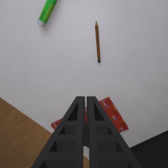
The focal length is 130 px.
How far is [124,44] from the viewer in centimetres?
31.9

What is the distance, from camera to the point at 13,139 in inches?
59.16

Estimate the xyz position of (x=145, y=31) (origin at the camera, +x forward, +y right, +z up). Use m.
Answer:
(0.302, 0.146, 0.126)

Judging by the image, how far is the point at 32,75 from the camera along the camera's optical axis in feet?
1.195

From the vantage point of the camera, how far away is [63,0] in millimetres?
269

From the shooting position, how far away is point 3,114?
1307 mm

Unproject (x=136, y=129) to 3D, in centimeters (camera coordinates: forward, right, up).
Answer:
(47.8, 18.8, -16.1)

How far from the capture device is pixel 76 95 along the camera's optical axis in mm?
400

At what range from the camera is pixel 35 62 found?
0.343 metres

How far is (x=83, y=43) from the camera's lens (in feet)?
1.040

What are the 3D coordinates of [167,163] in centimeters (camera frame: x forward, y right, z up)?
(50.4, 30.9, -29.3)

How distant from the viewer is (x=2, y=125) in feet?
4.549
